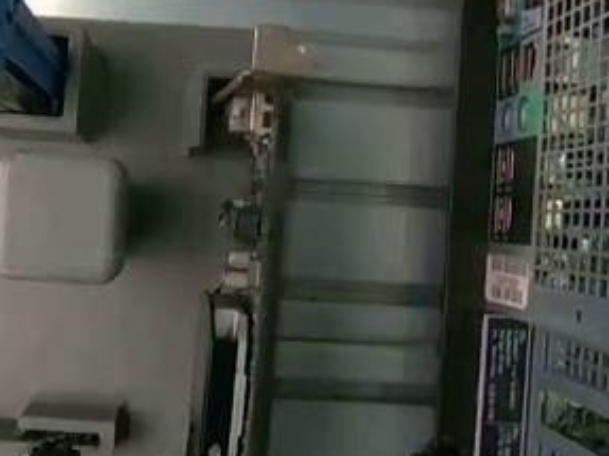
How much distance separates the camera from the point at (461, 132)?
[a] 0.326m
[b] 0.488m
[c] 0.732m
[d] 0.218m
[a] 0.326m
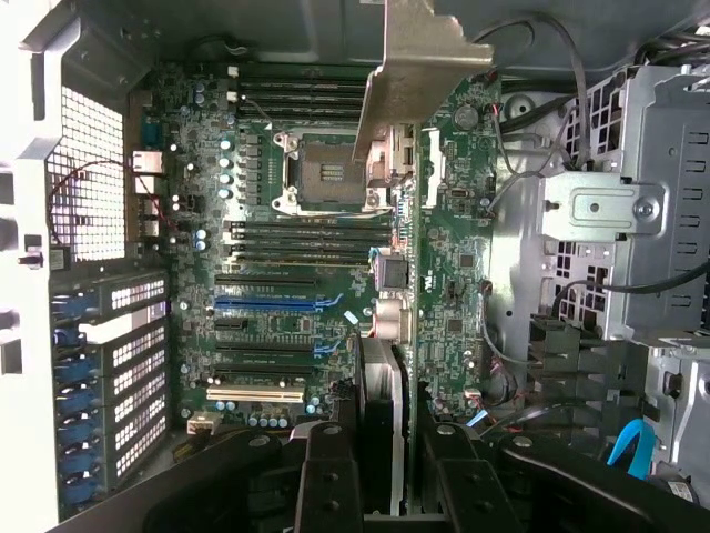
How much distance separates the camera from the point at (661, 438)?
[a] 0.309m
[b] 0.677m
[a] 0.309m
